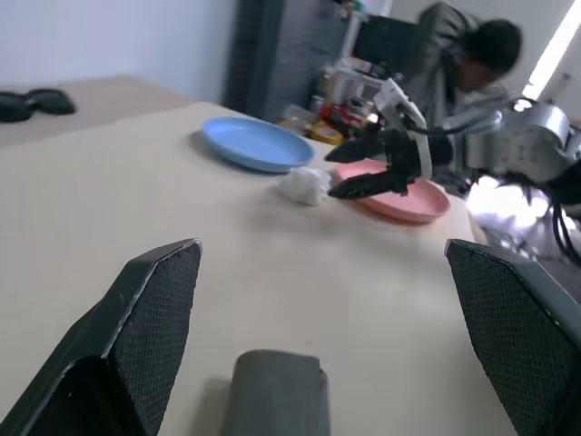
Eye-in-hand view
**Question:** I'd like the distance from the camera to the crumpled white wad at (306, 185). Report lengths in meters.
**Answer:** About 0.483 m.

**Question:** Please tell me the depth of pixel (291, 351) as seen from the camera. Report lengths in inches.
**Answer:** About 10.6 in.

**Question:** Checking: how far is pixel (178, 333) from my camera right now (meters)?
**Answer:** About 0.084 m.

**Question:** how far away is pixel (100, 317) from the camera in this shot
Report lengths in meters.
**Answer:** About 0.062 m.

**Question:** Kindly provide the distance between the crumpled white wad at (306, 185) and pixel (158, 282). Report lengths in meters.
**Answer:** About 0.416 m.

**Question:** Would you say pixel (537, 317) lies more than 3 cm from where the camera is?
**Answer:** Yes.

